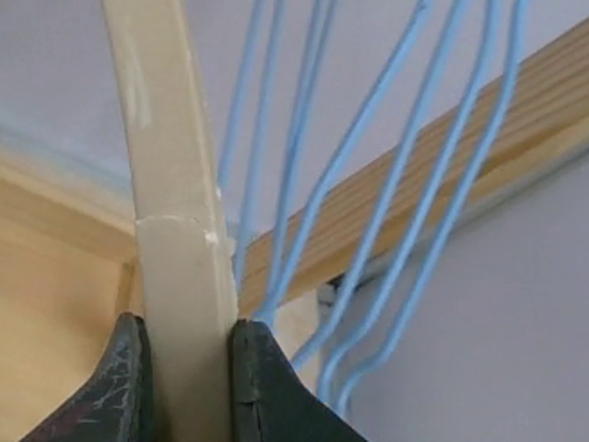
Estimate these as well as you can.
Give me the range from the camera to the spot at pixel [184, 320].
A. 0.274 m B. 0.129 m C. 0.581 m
B. 0.129 m
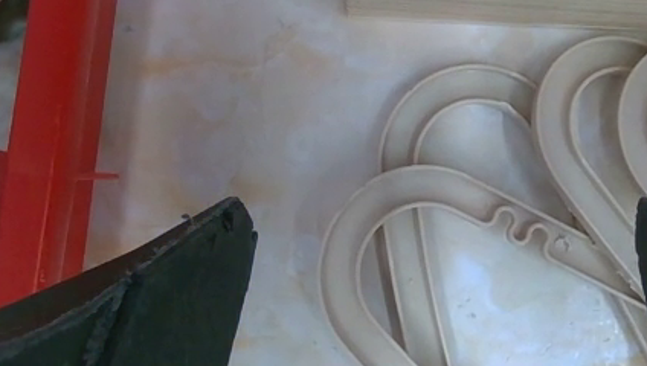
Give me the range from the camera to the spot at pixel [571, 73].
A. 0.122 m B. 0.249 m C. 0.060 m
B. 0.249 m
